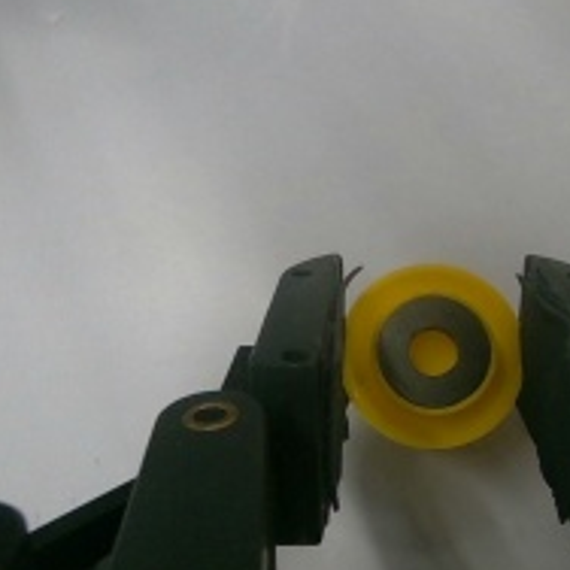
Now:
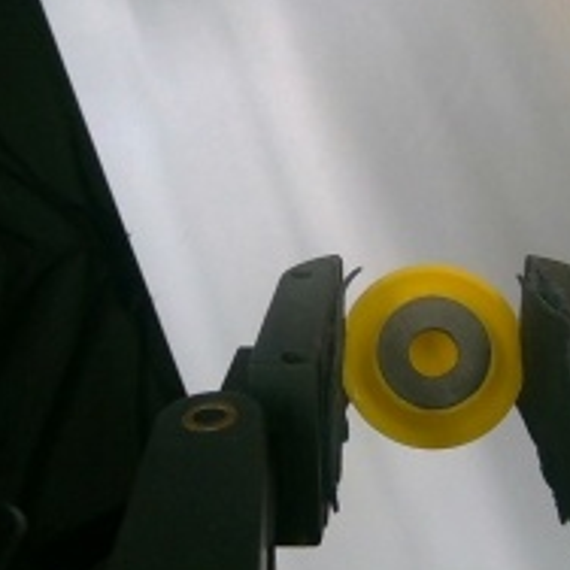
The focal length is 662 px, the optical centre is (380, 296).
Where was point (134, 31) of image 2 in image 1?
out of view
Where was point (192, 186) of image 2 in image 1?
out of view
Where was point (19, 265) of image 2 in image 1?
out of view
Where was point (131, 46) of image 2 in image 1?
out of view
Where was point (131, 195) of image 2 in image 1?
out of view
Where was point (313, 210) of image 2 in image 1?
out of view
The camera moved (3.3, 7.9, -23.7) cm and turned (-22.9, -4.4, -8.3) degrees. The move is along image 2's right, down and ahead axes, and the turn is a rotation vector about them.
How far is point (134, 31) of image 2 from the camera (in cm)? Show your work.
Match in image 1: out of view, so can't triangulate
Depth ≈ 36.3 cm
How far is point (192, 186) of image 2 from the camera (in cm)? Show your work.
Match in image 1: out of view, so can't triangulate
Depth ≈ 35.3 cm
